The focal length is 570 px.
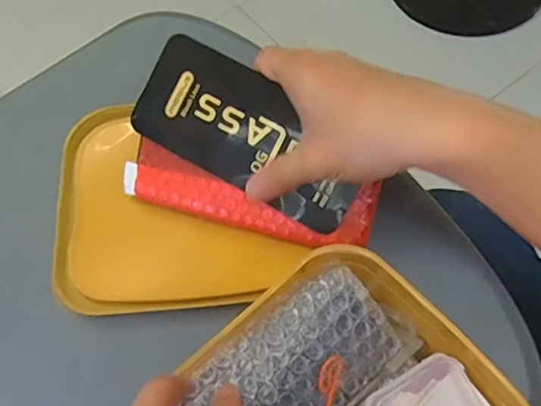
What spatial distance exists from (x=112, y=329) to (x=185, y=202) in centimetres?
9.7

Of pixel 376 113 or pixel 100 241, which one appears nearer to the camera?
pixel 376 113

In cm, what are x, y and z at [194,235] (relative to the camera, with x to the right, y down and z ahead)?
(-5.4, 2.3, 40.1)

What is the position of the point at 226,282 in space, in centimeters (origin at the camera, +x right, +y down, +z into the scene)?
(-3.0, 5.4, 38.5)

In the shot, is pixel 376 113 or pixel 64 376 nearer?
pixel 376 113

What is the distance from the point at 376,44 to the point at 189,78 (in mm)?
1123

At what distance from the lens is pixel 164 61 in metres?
0.389

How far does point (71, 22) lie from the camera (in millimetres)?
1566

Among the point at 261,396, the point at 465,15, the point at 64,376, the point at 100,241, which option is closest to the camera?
the point at 261,396

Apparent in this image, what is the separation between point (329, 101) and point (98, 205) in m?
0.194

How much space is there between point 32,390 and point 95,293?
7.1 cm

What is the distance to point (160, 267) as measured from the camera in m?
0.394

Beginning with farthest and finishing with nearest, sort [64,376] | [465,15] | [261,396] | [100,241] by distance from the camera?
[465,15], [100,241], [64,376], [261,396]

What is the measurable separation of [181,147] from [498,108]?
0.203 metres

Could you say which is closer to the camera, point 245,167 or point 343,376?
point 343,376

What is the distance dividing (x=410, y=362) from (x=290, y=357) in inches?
2.89

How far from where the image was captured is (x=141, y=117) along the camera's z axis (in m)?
0.394

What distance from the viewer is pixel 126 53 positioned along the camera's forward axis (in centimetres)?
47.7

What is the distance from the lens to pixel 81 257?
0.397m

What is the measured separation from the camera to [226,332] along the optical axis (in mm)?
310

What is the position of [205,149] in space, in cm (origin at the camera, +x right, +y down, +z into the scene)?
(-4.4, -3.6, 38.5)

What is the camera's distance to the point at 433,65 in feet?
4.525

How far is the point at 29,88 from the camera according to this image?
1.544 ft
